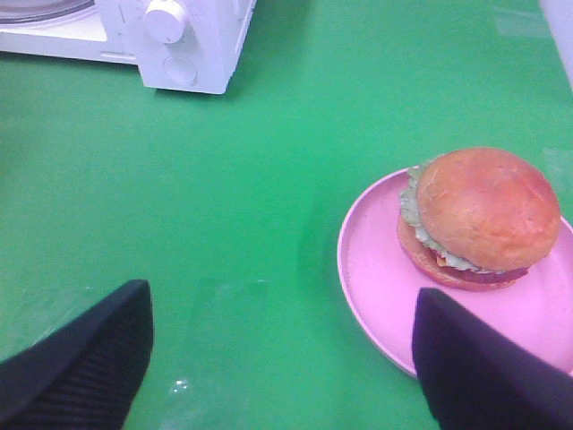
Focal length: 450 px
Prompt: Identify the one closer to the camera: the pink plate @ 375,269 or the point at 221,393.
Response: I'd say the point at 221,393.

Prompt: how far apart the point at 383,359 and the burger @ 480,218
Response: Around 12.8 centimetres.

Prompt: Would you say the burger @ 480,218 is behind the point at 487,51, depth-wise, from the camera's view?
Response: no

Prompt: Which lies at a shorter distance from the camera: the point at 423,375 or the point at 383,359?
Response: Pretty sure it's the point at 423,375.

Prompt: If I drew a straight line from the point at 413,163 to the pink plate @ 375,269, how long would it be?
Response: The distance is about 13.0 centimetres.

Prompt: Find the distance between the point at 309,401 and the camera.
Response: The point at 309,401 sits about 32.5 centimetres away.

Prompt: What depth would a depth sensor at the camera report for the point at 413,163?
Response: About 45.2 centimetres from the camera.

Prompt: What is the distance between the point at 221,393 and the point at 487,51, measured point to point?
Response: I'd say 49.2 centimetres.

